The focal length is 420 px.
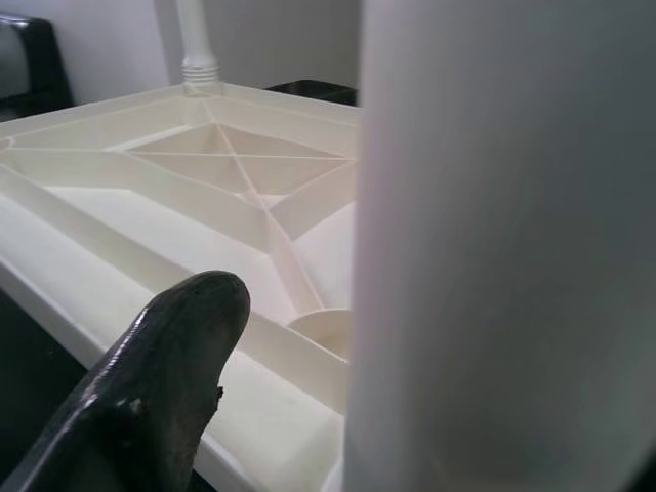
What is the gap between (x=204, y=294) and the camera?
0.252 ft

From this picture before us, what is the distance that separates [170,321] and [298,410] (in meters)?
0.072

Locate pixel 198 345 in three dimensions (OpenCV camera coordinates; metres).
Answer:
(-0.022, 0.018, 0.070)

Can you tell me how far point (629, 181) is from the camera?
0.157ft

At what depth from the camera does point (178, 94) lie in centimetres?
49.0

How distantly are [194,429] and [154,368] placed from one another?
0.62 inches

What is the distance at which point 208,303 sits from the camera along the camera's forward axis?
76 millimetres

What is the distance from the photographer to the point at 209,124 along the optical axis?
1.397 feet

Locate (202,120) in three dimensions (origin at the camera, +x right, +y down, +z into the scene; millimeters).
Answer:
(-136, -131, 441)

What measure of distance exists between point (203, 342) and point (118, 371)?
16 mm

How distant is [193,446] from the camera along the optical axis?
0.069m

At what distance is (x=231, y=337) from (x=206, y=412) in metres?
0.015

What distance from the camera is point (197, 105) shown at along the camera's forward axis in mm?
463

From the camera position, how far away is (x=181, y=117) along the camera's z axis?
1.482ft

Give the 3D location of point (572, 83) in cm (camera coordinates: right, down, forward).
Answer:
(2.7, -1.8, 4.5)

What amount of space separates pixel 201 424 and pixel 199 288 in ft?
0.079

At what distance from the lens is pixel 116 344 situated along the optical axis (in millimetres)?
63
